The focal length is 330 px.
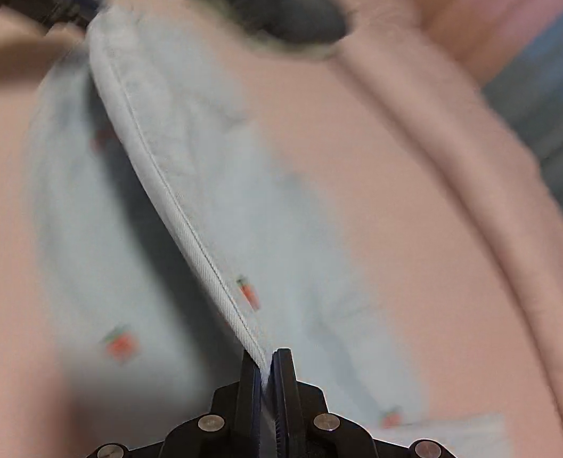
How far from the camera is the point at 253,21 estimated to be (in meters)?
0.479

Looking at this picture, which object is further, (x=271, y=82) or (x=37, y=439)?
(x=271, y=82)

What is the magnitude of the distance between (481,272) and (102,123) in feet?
1.824

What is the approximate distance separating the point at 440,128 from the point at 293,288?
1.596 ft

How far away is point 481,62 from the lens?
104.8cm

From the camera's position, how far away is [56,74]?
25.7cm

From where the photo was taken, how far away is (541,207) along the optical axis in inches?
32.40

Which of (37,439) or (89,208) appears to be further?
(89,208)

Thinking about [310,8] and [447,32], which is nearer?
[310,8]

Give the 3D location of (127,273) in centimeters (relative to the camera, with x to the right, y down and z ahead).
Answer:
(-9.8, 2.6, 19.2)

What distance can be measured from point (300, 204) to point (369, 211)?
0.109 meters

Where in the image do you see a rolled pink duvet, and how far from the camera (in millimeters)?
(507, 239), 486 millimeters

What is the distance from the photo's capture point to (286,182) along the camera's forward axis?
0.325m

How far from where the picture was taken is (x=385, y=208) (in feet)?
1.340

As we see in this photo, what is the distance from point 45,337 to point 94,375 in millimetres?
38

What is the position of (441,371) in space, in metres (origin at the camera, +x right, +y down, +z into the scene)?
(0.168, 0.141, 0.287)

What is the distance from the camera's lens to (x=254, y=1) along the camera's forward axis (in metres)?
0.472

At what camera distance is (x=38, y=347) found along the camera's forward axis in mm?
141

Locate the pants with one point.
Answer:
(182, 207)
